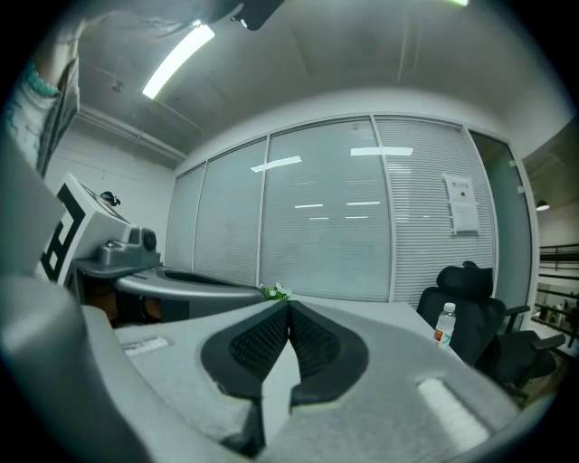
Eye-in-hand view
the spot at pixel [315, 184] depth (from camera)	117.6 cm.
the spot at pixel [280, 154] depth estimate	136.4 cm.
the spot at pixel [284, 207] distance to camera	126.2 cm.
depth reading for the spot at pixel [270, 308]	8.9 cm.
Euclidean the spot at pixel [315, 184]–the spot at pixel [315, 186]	2.7 cm.
